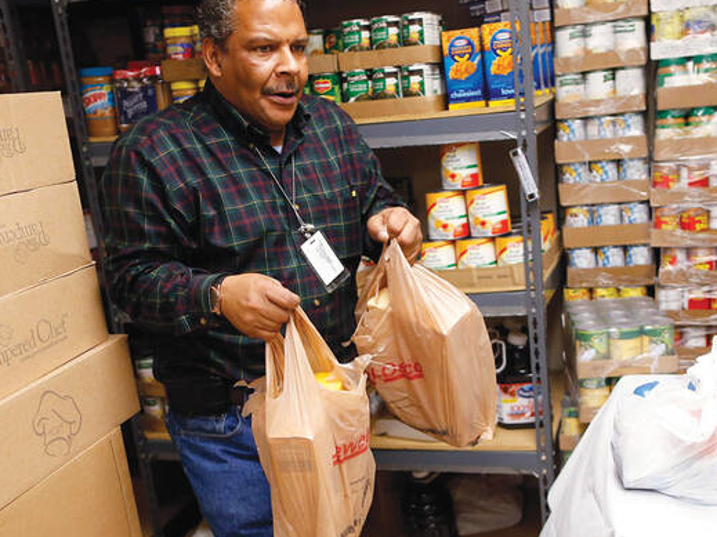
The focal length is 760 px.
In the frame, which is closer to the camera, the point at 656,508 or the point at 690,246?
the point at 656,508

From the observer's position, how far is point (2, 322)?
1.52 meters

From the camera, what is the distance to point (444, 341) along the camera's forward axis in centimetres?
167

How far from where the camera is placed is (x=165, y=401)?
2.70 metres

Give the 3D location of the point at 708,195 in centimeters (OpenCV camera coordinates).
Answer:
(111, -23, 234)

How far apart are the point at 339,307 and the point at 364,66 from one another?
2.63ft

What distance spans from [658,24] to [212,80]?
4.64ft

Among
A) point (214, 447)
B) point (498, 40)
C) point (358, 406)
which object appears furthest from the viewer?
point (498, 40)

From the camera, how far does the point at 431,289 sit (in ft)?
5.70

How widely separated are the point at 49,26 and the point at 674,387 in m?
2.54

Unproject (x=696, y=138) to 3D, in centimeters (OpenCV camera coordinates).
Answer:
(107, -41, 234)

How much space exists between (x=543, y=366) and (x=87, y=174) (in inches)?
63.4

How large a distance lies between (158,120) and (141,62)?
87 cm

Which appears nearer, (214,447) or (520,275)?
(214,447)

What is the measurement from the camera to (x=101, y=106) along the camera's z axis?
2.57 metres

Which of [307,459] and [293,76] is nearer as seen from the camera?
[307,459]

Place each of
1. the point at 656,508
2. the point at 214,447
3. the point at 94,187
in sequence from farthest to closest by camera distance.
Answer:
the point at 94,187, the point at 214,447, the point at 656,508

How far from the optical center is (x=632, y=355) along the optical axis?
227 centimetres

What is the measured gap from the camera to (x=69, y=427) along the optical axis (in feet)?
5.50

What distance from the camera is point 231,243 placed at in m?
1.73

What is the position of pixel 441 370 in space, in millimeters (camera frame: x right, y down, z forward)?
(186, 229, 1702)

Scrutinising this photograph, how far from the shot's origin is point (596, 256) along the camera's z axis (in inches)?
100

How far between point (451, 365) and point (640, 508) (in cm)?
54
